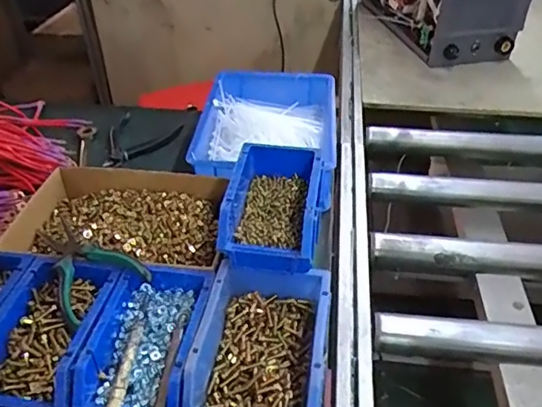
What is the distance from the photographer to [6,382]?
0.497 m

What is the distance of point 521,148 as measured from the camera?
38.05 inches

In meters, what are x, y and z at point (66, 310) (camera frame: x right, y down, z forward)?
(-0.215, 0.112, 0.544)

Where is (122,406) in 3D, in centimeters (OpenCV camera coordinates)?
(-13.6, 18.6, 47.6)

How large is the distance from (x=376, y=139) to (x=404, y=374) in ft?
2.049

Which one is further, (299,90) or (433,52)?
(433,52)

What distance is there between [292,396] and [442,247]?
35.5cm

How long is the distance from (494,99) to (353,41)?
1.255ft

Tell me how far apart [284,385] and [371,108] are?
0.666 m

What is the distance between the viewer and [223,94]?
874 mm

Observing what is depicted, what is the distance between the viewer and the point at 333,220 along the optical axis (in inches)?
29.76

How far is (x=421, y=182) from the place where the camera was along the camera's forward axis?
0.867 meters

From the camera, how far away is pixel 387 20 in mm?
1289

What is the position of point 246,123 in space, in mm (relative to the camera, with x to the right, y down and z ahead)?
(-40, -128, 830)

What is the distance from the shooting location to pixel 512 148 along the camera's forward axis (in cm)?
96.0

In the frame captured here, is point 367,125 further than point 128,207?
Yes

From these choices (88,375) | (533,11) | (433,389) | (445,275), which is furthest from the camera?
(533,11)

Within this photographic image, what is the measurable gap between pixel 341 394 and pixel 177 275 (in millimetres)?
220

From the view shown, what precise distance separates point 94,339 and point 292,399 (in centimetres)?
19.6

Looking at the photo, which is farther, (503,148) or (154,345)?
(503,148)

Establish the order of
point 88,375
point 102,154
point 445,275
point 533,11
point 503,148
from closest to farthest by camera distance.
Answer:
point 88,375
point 102,154
point 503,148
point 445,275
point 533,11

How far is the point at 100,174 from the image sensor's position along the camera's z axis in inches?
28.31

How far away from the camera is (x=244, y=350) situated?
536 millimetres
